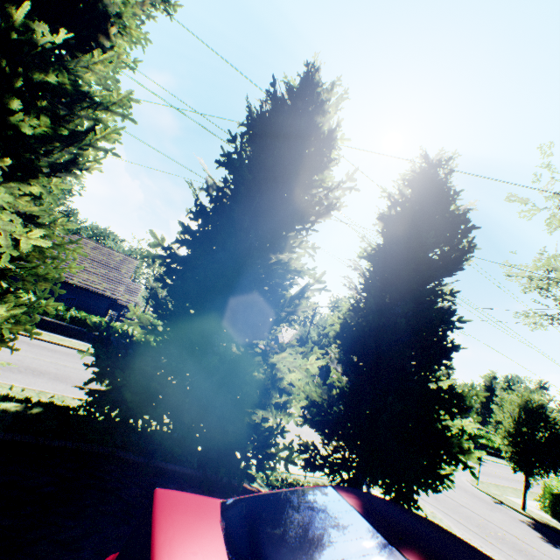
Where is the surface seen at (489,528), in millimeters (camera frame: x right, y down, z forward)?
(7917, 9405, 10578)

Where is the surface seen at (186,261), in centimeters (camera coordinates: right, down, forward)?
(-193, -39, 579)

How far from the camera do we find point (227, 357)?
14.6ft

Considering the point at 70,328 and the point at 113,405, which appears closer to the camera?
the point at 113,405

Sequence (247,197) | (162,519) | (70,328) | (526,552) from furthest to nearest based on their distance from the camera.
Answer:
1. (70,328)
2. (526,552)
3. (247,197)
4. (162,519)

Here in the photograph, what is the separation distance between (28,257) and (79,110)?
296 cm

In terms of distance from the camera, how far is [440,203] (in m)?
9.27

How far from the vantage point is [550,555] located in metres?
10.1

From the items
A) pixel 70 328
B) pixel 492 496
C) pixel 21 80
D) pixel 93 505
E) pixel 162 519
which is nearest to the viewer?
pixel 162 519

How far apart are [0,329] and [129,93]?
470 cm

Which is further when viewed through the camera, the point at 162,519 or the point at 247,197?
the point at 247,197

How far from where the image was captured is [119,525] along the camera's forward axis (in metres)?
2.94

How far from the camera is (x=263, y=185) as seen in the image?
6.45 meters

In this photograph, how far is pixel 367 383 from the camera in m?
8.83

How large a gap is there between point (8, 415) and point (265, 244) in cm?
532

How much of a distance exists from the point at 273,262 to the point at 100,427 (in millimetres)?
4428

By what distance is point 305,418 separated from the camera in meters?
8.42

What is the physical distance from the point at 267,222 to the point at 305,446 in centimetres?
643

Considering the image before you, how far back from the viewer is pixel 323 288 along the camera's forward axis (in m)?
6.29

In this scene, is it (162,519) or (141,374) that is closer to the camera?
(162,519)

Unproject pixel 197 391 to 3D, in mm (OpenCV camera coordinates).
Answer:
(-1474, 1989, 4992)

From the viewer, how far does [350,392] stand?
23.1 feet

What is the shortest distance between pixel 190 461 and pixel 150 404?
1.37 m
